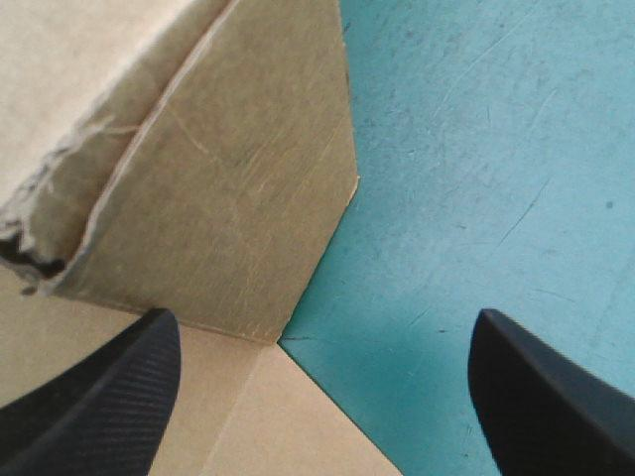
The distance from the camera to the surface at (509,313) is 10 inches.
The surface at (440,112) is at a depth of 11 inches.
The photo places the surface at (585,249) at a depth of 10 inches.
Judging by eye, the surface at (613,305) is 10 inches from the camera.
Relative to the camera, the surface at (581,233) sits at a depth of 10 inches.
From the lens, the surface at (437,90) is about 11 inches away.
